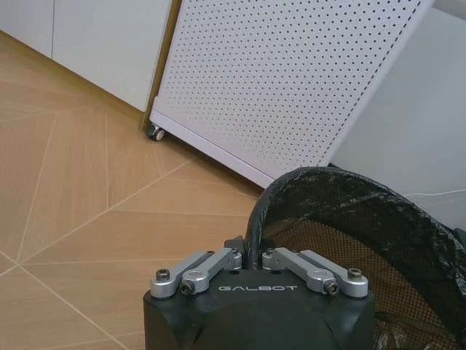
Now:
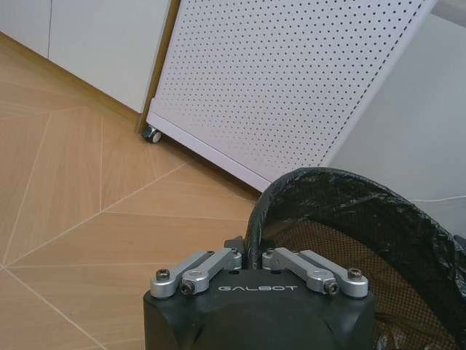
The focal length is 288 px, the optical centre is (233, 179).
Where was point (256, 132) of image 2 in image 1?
[258, 129]
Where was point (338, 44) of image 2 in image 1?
[338, 42]
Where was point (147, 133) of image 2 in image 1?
[151, 131]
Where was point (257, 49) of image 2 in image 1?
[258, 48]
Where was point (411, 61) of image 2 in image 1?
[412, 56]
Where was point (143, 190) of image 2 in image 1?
[148, 188]
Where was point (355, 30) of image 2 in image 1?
[355, 27]
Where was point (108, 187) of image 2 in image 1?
[114, 185]
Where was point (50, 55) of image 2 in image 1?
[54, 55]
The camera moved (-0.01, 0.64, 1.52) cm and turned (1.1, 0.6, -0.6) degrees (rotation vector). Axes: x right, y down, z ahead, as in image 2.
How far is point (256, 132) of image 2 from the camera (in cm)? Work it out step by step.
Match in image 1: (258, 129)
Lens distortion: small
Corrected for the turn = (258, 129) rotated by (-1.1, -0.6, 0.6) degrees = (255, 135)
Disparity in y = 135 - 132 = 3 px, too small to triangulate
Depth ≈ 78.2 cm
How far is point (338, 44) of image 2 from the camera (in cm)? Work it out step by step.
Match in image 1: (338, 42)
Lens distortion: small
Corrected for the turn = (338, 42) rotated by (-1.1, -0.6, 0.6) degrees = (335, 50)
Disparity in y = 50 - 44 = 6 px, too small to triangulate
Depth ≈ 63.4 cm
